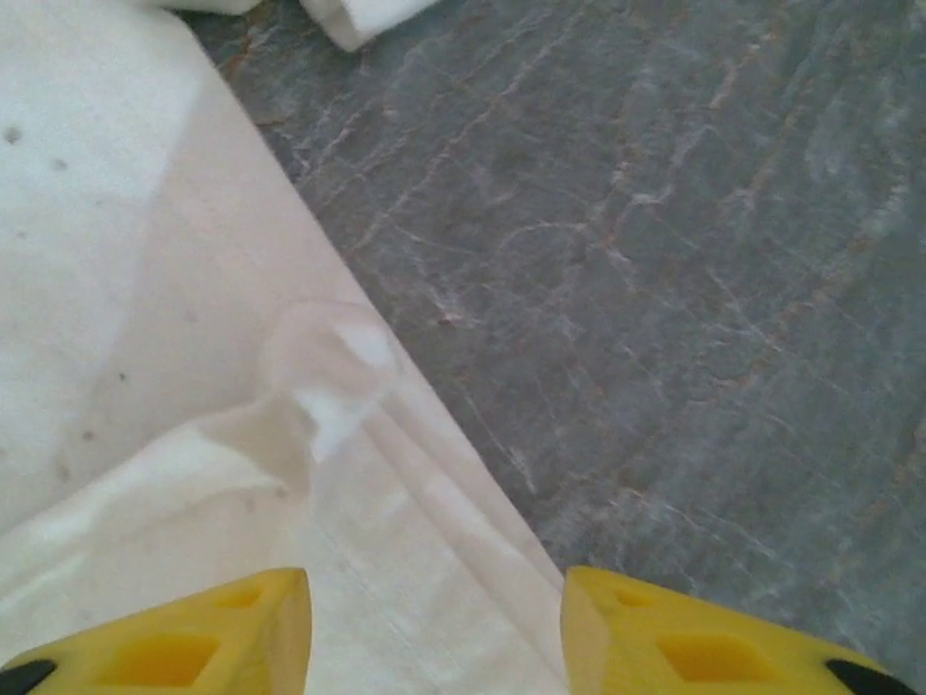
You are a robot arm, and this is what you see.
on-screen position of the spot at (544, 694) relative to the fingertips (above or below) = below
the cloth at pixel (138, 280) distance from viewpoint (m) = 0.118
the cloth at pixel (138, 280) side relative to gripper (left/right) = left
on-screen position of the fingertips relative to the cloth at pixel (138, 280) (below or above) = below
